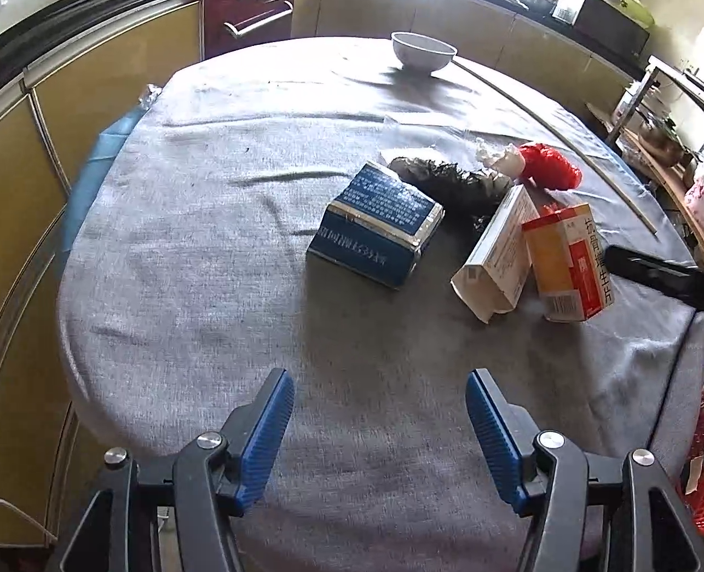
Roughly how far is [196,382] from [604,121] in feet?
5.501

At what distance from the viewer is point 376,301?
0.752ft

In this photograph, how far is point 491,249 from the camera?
0.219m

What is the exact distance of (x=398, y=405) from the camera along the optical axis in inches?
7.48

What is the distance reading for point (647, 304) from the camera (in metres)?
0.270

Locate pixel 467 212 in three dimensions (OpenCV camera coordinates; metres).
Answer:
(0.093, -0.060, 0.257)

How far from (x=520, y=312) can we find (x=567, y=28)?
166.2 centimetres

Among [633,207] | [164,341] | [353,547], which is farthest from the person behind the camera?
[633,207]

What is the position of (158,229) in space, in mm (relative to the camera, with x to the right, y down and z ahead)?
(-158, -45, 238)

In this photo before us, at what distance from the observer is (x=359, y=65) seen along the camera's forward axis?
47.7 centimetres

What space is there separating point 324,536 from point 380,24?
1660mm

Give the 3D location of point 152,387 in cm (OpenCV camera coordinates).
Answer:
(-12.3, 6.1, 17.3)

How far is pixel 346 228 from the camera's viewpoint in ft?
0.730

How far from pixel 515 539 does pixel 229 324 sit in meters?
0.228

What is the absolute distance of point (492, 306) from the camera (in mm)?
226

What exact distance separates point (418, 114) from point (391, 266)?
27.9cm

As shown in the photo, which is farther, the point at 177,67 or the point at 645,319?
the point at 177,67

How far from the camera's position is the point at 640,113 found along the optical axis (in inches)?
25.70

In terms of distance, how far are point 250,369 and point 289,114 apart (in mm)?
298

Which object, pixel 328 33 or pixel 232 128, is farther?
pixel 328 33

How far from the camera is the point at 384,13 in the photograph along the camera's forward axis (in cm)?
112.3

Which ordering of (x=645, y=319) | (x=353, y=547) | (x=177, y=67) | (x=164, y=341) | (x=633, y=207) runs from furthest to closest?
(x=177, y=67)
(x=633, y=207)
(x=645, y=319)
(x=164, y=341)
(x=353, y=547)

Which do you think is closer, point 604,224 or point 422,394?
point 422,394
